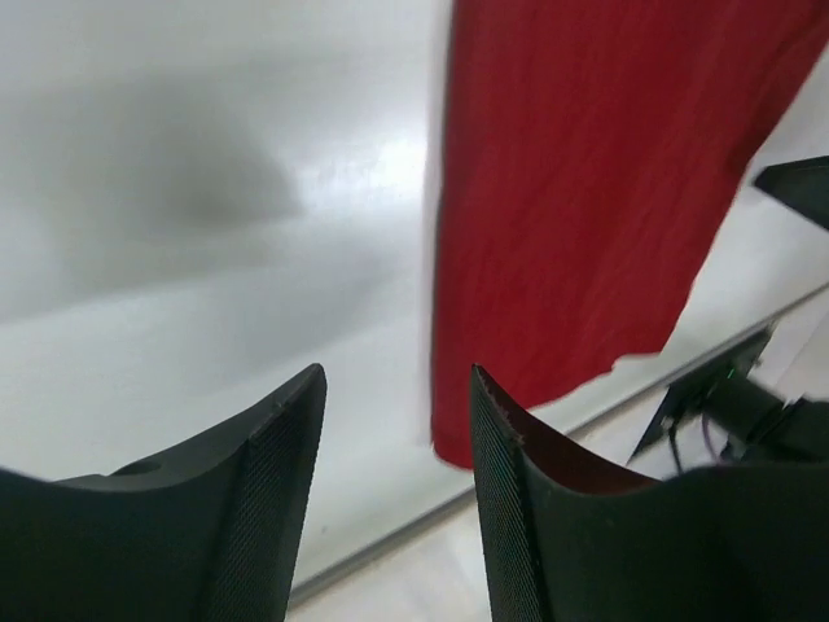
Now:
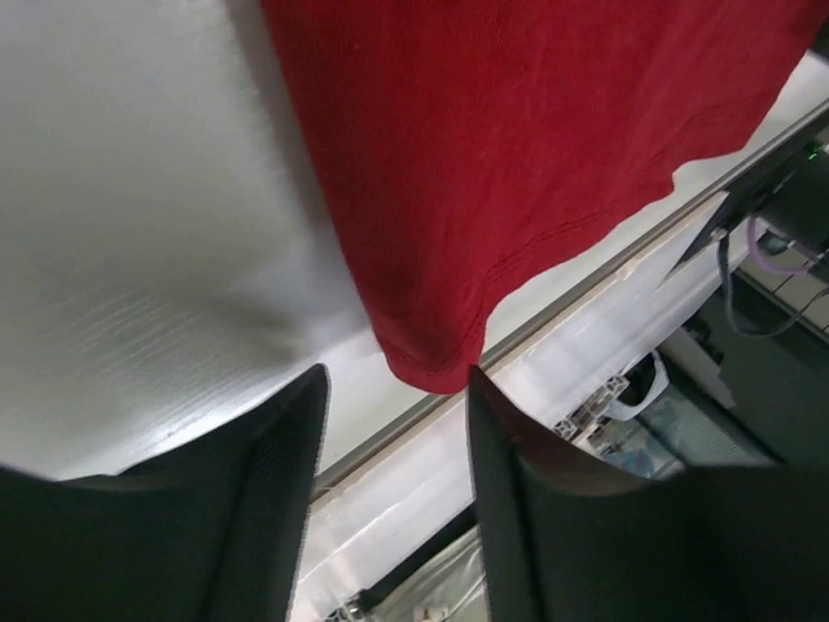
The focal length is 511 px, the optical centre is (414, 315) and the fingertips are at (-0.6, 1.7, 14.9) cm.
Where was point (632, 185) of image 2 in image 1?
[586, 364]
